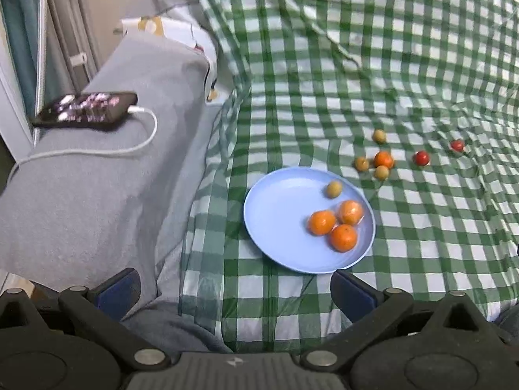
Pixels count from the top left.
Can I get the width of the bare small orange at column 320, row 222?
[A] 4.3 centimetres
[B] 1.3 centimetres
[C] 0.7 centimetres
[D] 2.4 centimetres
[A]
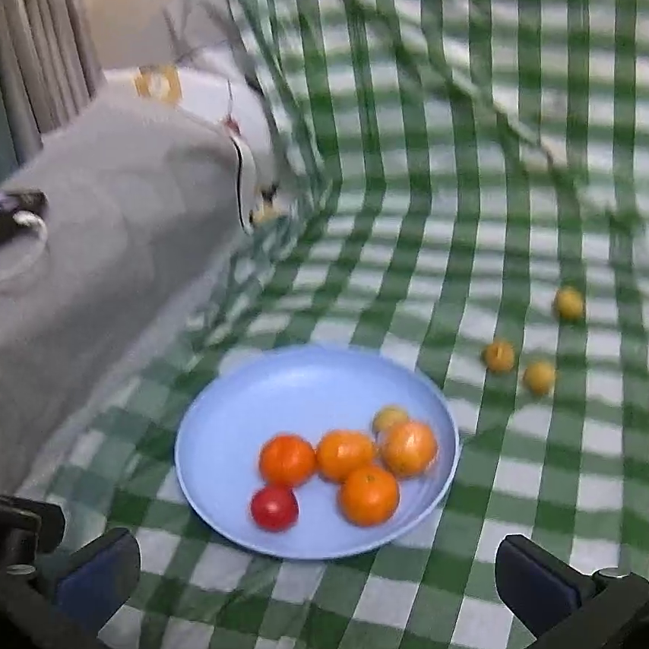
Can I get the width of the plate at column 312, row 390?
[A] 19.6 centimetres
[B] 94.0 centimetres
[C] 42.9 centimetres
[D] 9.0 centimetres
[A]
